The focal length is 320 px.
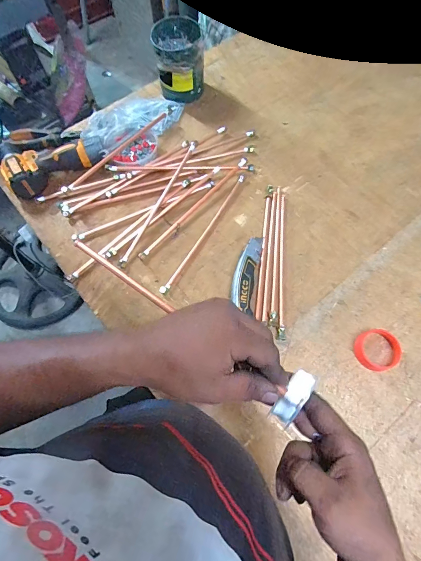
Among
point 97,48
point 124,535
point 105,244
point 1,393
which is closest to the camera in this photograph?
point 124,535

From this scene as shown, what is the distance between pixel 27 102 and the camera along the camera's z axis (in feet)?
5.003

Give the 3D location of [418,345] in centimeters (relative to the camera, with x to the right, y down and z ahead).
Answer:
(35.4, 11.0, 54.5)

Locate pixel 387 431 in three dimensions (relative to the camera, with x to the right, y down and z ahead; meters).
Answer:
(0.276, 0.236, 0.501)

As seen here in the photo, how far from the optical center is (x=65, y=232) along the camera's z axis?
0.637 metres

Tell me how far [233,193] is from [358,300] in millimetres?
320

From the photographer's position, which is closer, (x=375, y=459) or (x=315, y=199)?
(x=375, y=459)

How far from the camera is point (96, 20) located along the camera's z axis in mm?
2069

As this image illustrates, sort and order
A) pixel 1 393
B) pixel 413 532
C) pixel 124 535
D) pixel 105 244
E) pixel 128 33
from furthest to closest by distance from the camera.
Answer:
pixel 128 33 > pixel 105 244 > pixel 413 532 > pixel 1 393 > pixel 124 535

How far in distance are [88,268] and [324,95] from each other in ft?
2.241

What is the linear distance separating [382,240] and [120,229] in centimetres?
51.6

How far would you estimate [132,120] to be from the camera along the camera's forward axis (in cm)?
72.4

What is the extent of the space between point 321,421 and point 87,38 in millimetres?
2645

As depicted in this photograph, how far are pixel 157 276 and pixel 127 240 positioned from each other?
0.096 meters

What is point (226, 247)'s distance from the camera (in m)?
0.625

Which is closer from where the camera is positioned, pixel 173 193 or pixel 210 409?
pixel 210 409

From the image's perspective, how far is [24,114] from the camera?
1543 millimetres

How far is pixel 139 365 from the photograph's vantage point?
24.4cm

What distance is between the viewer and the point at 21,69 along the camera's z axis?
1.478 meters

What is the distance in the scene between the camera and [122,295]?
585 mm

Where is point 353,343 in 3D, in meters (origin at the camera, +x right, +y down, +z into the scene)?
(0.245, 0.108, 0.551)

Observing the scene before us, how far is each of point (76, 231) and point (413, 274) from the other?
653 mm

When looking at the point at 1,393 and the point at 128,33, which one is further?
the point at 128,33
